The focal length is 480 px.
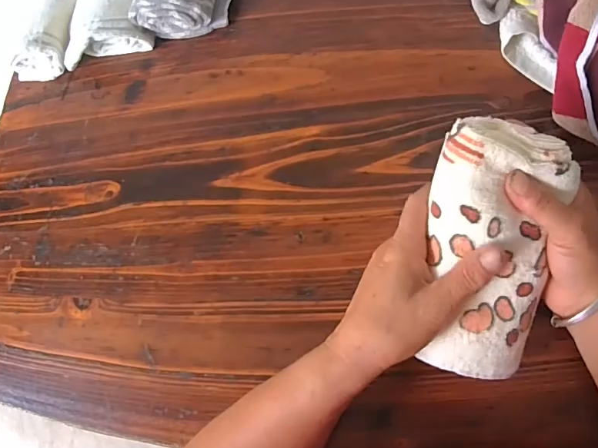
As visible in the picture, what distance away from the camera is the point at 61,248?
474 millimetres

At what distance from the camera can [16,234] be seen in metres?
0.496

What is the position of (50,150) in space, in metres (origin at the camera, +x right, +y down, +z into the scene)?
(-0.304, -0.085, 0.515)

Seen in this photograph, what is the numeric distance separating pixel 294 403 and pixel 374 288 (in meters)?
0.095

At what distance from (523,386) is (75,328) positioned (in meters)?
0.423

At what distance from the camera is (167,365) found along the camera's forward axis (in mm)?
413

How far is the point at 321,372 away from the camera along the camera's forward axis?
0.302 m

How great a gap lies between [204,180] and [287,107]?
0.106 metres

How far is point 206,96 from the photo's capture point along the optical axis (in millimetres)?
472

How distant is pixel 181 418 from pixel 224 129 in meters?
0.275

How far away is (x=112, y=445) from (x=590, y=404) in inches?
51.82

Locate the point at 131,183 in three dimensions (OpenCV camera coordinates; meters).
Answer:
(-0.175, -0.041, 0.469)

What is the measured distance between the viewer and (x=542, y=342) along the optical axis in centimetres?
34.5

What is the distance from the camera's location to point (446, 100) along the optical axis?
41.2cm

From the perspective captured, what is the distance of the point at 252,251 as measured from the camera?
16.41 inches

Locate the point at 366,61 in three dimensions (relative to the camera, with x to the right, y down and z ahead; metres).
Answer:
(0.063, -0.159, 0.440)

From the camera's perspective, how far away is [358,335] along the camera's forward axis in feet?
0.978
